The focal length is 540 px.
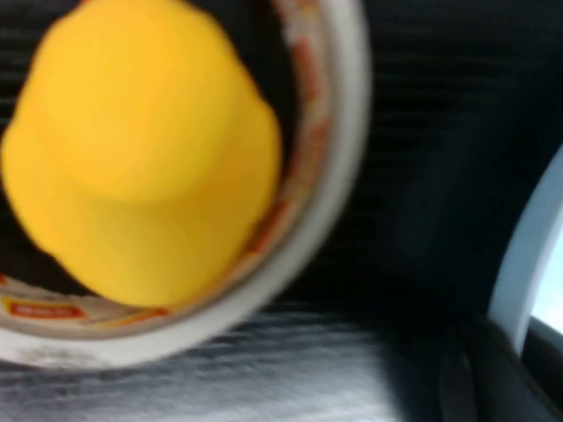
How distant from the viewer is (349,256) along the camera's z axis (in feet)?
0.47

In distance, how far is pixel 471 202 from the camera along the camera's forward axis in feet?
0.50

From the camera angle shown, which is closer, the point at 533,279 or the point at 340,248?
the point at 533,279

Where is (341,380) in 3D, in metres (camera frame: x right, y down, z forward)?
(0.016, 0.046, 0.148)

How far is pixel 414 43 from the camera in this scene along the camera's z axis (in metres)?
0.14

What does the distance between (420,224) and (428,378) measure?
1.76 inches

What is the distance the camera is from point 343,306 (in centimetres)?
14.6

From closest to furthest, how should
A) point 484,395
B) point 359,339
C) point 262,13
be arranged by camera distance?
point 484,395 → point 262,13 → point 359,339

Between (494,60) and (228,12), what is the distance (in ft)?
0.24

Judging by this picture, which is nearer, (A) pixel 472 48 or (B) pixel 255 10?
(B) pixel 255 10

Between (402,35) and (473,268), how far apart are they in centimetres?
6.7

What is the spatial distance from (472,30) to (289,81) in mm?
54

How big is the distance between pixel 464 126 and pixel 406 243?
3.5 centimetres

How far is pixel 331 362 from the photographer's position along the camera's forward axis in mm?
147

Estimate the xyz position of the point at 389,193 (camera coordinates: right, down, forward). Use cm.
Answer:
(2.9, -0.5, 14.5)

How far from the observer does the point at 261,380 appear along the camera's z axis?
0.14m

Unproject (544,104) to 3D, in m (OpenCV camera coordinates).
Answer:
(0.073, -0.030, 0.152)

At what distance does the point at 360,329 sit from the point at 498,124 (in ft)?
0.22

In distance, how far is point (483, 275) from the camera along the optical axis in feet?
0.51

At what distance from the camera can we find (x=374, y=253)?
0.479 feet

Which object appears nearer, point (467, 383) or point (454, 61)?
point (467, 383)

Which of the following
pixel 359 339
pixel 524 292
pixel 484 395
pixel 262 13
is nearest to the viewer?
pixel 484 395

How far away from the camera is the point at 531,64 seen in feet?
0.49
